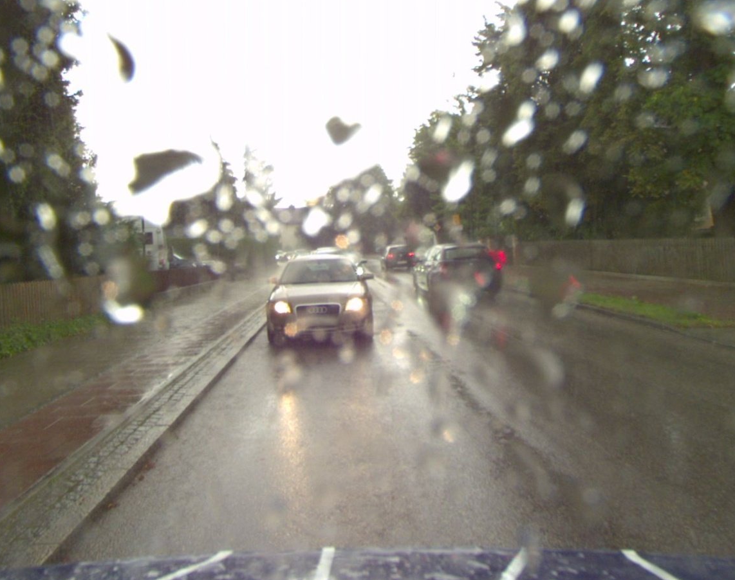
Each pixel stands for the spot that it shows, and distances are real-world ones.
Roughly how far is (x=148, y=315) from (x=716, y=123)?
14.6 m

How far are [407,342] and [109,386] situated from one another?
4930 mm

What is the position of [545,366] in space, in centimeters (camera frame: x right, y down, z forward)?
(230, 97, 791)

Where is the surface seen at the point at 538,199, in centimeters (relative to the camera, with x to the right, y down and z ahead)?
(577, -314, 2028)

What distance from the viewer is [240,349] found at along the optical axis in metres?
9.33

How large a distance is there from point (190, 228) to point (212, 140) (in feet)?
19.9

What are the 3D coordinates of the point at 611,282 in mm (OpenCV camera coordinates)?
(6949, -257, 17422)

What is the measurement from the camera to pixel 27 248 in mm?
10163

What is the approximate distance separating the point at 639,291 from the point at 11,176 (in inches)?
540

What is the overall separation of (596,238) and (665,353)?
13.1 meters

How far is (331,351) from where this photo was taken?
366 inches

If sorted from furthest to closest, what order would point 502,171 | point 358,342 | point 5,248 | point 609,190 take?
point 502,171 > point 609,190 > point 5,248 > point 358,342

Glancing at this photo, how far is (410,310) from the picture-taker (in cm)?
1474

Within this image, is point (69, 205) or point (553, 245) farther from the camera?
point (553, 245)

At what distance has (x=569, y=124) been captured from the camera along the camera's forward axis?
2026 centimetres

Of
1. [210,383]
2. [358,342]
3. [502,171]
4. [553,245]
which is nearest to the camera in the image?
[210,383]

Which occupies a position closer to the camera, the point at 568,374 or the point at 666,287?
the point at 568,374

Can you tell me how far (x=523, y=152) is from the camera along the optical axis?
20367 millimetres

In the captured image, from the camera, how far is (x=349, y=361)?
8533 millimetres

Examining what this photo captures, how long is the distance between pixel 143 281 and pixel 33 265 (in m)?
4.74

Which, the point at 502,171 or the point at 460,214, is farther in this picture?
the point at 460,214

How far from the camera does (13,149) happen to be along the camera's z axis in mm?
7619

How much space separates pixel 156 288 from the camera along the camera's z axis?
54.2 feet
